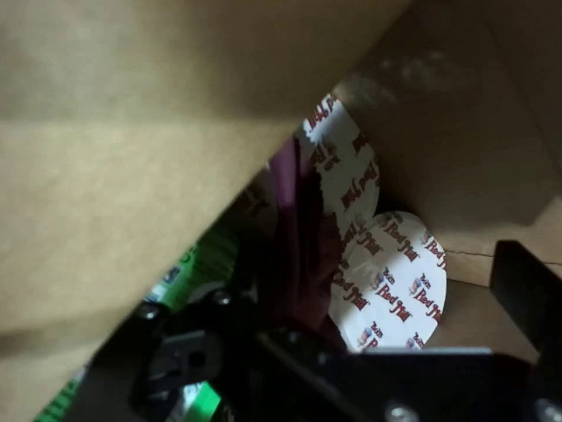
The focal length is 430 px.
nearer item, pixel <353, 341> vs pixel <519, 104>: pixel <519, 104>
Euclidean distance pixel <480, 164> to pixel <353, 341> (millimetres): 120
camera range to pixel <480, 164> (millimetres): 192
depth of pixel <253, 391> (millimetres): 97
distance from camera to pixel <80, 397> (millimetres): 81
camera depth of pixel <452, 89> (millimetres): 169
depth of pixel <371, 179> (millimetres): 244
